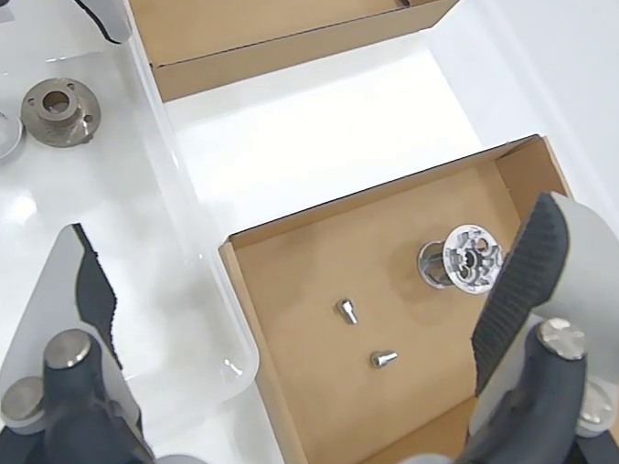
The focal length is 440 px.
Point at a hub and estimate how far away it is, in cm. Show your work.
Position in the image: (60, 113)
Edges: (60, 78), (60, 147)
Span in pixels = 147 - 78 = 69 px
Actual span ≈ 5.3 cm
Depth = focal length × actual span / span in pixels = 440 × 5.3 / 69 = 33.8 cm
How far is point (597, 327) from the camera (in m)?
0.079
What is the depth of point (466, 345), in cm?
40.4
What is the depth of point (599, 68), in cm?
146.5
